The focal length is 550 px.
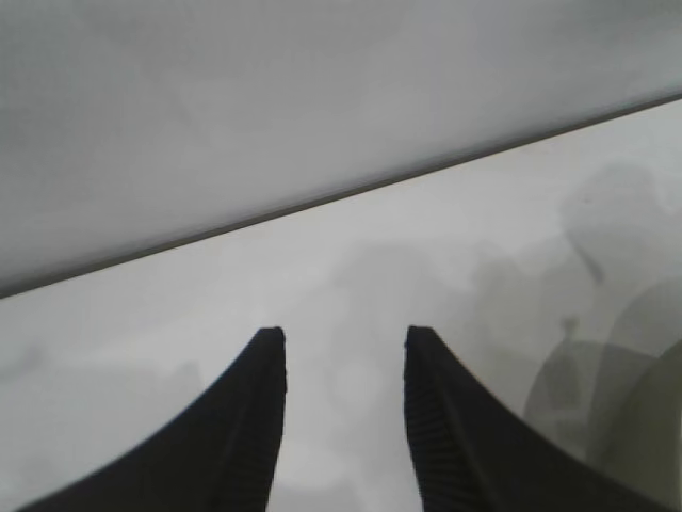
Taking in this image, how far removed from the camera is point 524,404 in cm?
28.8

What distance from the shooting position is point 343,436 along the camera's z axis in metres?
0.257

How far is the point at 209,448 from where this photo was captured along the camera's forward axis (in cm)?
7.4

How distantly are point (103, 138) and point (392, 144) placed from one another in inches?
5.79

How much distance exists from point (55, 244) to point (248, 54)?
12.5cm

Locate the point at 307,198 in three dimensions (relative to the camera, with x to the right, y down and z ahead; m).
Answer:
(-0.023, -0.024, 0.306)

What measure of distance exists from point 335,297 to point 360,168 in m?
0.072

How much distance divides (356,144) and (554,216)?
144 mm

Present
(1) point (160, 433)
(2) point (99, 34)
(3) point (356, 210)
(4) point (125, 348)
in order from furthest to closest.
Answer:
(3) point (356, 210) → (4) point (125, 348) → (2) point (99, 34) → (1) point (160, 433)

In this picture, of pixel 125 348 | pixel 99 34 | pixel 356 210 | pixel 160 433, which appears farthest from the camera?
pixel 356 210

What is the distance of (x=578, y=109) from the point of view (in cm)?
35.8

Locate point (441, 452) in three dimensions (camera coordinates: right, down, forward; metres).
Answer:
(0.015, 0.035, 0.091)

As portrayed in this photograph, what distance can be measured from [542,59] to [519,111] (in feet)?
0.151

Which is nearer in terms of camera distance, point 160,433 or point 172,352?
point 160,433

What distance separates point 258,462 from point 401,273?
8.43 inches

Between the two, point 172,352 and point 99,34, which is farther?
point 172,352

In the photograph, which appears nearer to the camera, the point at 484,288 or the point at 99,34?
the point at 99,34

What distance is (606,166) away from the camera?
36.5cm

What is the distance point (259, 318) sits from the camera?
10.48 inches

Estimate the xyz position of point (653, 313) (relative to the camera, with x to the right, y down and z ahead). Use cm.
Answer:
(17.9, 4.2, 32.5)

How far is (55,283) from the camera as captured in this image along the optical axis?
24.8 cm

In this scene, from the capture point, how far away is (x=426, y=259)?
12.03 inches

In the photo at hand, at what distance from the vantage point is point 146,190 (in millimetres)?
233
